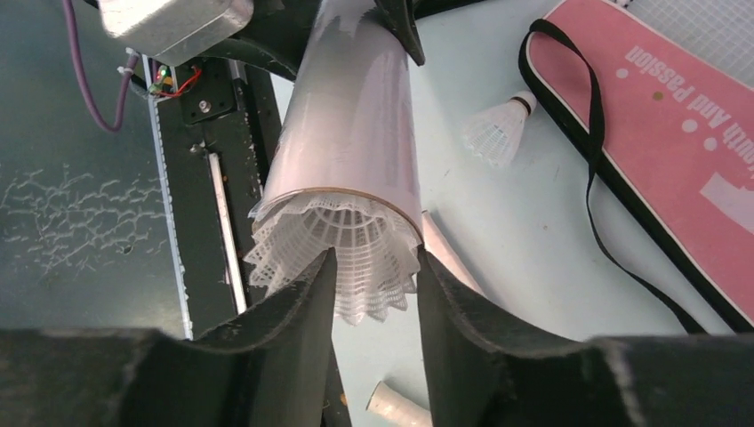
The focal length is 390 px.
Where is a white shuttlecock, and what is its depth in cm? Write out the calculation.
Location: (493, 129)
Endpoints: (481, 157), (511, 97)
Size in pixels = sqrt((511 - 481)^2 + (157 - 97)^2) = 67 px
True size ≈ 6.8 cm
Distance from the camera = focal length * true size / size in pixels = 390 * 6.8 / 67 = 39.6 cm
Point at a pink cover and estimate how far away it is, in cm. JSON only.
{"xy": [679, 108], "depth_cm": 35.3}
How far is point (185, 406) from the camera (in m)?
0.041
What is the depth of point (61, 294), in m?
0.477
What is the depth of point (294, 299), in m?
0.094
